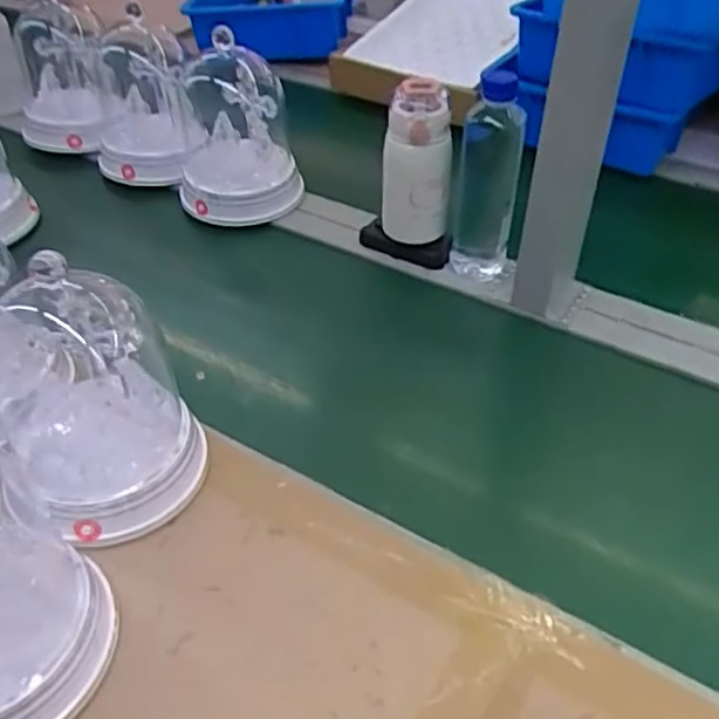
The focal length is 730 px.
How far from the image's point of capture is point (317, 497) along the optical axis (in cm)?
57.9

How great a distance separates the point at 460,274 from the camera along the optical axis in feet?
2.650

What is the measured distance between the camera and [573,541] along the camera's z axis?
30.00 inches

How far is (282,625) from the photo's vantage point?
495 millimetres

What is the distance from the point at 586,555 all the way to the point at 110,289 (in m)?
0.537

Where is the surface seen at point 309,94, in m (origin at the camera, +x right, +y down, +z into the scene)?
(-0.081, -0.433, 1.198)

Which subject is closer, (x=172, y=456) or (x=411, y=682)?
(x=411, y=682)

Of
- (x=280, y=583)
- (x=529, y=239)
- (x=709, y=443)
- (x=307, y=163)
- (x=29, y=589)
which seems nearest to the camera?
(x=29, y=589)

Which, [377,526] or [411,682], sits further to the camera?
[377,526]

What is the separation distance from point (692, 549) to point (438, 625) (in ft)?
1.128

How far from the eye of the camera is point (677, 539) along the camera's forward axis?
0.714 meters

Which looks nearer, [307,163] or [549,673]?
[549,673]

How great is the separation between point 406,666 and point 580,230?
47.0cm

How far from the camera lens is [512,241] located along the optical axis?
2.594 feet

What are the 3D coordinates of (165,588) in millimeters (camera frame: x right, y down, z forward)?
(-136, 161, 516)

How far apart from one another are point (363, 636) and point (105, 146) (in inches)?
29.70

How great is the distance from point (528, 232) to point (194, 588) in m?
0.469

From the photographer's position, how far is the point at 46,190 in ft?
3.453

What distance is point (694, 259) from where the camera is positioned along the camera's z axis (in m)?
0.853

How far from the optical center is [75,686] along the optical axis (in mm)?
448

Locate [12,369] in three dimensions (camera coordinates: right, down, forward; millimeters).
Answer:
(-290, 8, 613)

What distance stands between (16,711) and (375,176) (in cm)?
88.2

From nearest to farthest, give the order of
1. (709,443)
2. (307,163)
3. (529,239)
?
(709,443) → (529,239) → (307,163)
